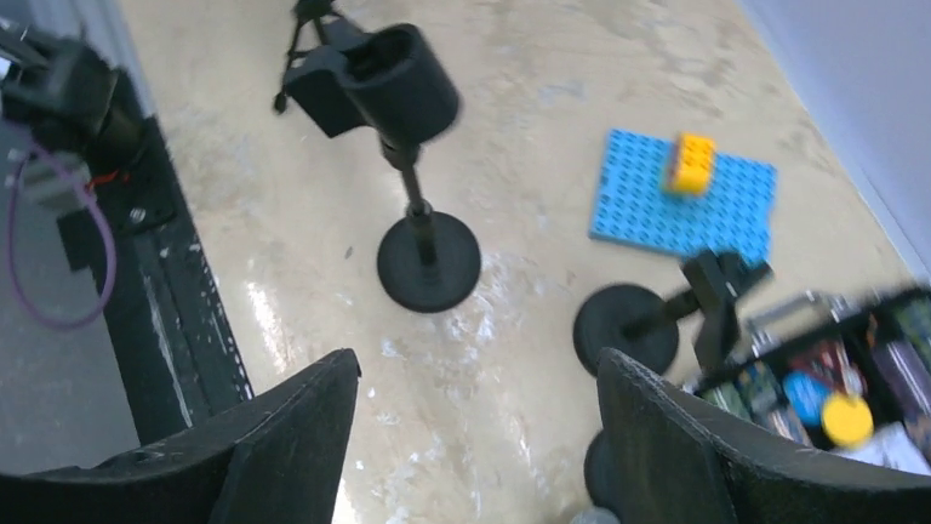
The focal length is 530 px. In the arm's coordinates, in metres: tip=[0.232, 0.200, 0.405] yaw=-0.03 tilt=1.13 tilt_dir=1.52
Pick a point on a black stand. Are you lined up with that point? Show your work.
Black stand: at (429, 251)
Going straight down, the gripper lands at: (460, 445)
Error right in the image ~ -0.032 m
Error up in the image ~ 0.175 m
Image right, in the arm's axes = (cos(yaw), sin(yaw)) = (cos(-0.03), sin(-0.03)) = (1.000, -0.030)
Image up, in the arm's axes = (-sin(yaw), cos(yaw)) = (0.030, 1.000)
Move = error right * image right + error up * image up = -0.032 * (1.000, -0.030) + 0.175 * (0.030, 1.000) = (-0.027, 0.176) m
New position = tip + move = (0.232, 0.200) + (-0.027, 0.176) = (0.205, 0.376) m
Distance to move = sqrt((-0.027)**2 + 0.176**2) = 0.178 m
Lined up (within 0.02 m)? 0.178 >= 0.02, so no
